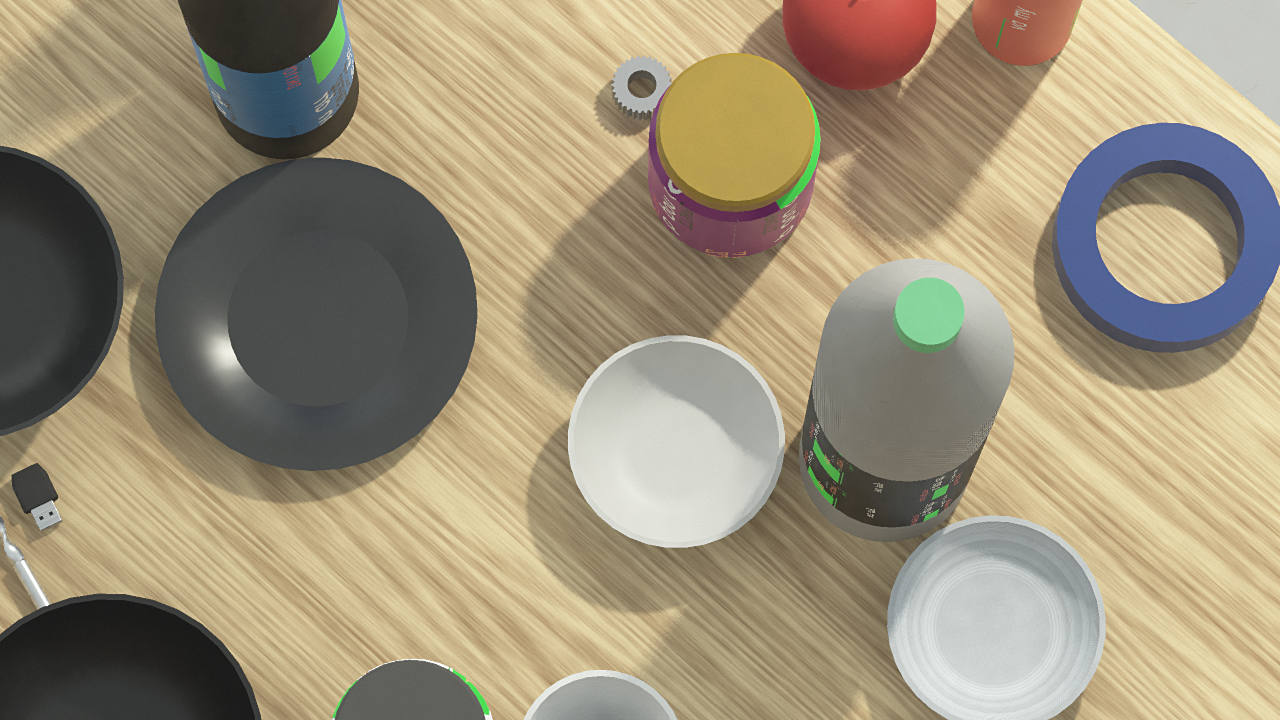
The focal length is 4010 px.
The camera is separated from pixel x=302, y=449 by 2.03 meters.
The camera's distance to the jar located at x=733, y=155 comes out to 1.97 meters.
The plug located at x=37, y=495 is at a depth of 2.02 meters.
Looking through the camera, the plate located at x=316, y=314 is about 2.05 meters away.
